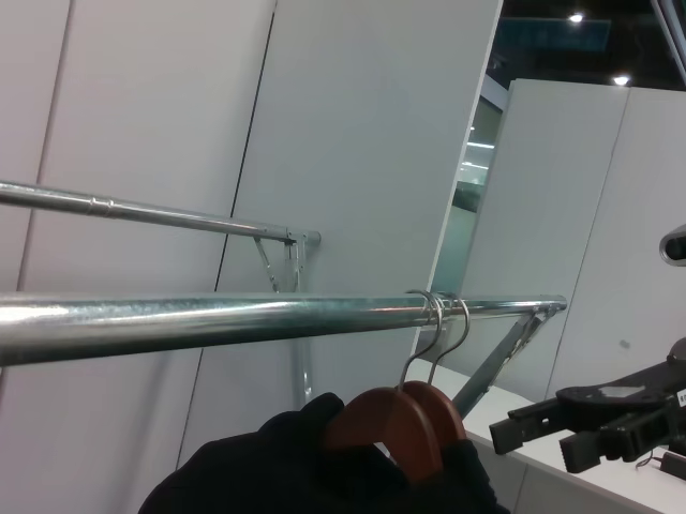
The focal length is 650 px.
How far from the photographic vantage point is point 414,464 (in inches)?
19.59

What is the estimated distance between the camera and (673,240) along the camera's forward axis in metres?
0.475

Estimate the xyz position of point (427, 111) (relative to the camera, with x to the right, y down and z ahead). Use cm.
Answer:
(13.4, -24.0, 102.9)

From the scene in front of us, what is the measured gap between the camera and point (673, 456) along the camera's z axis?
173.4 cm

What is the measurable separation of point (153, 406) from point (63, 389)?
0.686 feet

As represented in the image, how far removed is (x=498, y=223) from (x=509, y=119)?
14.23 inches

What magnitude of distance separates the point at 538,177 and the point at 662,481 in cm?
102.9

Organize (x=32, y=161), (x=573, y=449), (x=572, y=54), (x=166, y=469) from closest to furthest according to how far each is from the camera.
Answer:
(x=573, y=449)
(x=32, y=161)
(x=166, y=469)
(x=572, y=54)

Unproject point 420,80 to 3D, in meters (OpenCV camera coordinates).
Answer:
(0.124, -0.289, 1.031)

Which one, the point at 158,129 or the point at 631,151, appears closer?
the point at 158,129

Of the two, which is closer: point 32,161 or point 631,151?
point 32,161

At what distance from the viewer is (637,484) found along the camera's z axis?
159.4cm

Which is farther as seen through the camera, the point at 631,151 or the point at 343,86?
the point at 631,151

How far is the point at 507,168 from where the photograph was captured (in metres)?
2.293

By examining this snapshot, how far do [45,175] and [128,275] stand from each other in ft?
0.731

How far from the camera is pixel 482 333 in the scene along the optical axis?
2292 millimetres

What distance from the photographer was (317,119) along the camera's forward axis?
1124 mm

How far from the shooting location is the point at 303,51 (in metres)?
1.133

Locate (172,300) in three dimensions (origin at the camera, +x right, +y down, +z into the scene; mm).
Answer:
(-75, 16, 291)

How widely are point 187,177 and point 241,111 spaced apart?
0.536ft

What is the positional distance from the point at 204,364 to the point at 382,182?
494 mm

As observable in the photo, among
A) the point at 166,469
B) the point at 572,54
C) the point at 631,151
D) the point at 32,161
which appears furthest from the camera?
the point at 572,54

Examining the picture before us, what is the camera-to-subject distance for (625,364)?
6.815ft
